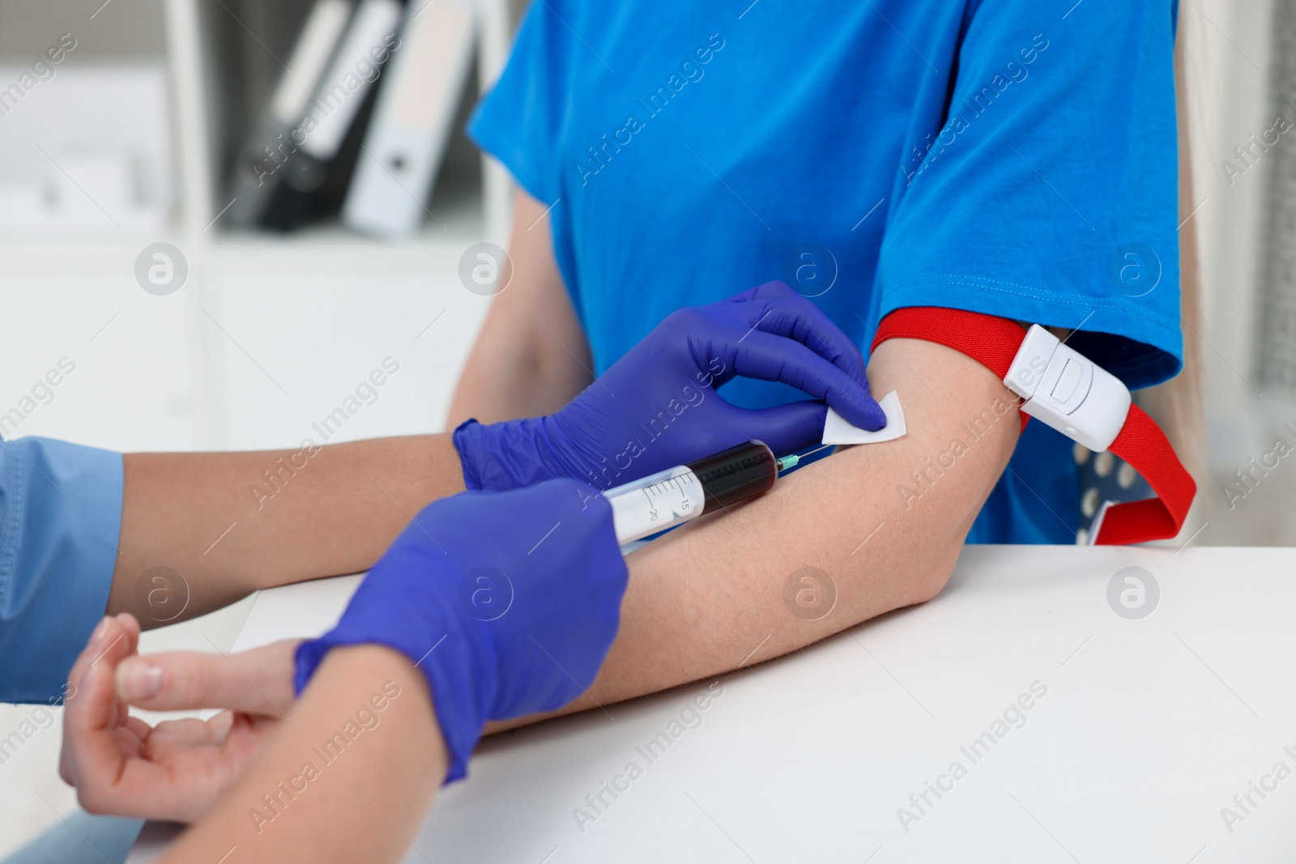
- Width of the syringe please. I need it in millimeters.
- 20 millimetres.
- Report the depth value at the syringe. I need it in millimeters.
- 496 millimetres.
